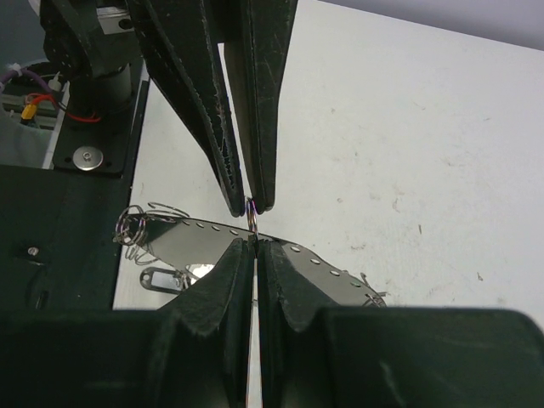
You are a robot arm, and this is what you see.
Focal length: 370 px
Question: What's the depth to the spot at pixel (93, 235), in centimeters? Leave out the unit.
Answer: 35.6

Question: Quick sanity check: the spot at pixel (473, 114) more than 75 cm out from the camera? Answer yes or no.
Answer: no

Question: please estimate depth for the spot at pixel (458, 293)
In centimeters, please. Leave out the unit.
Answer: 44.1

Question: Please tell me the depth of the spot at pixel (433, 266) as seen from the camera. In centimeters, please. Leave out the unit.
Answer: 44.8

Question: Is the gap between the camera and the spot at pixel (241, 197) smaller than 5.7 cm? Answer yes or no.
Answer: no

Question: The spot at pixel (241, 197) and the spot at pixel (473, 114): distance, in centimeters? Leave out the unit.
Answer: 58.0

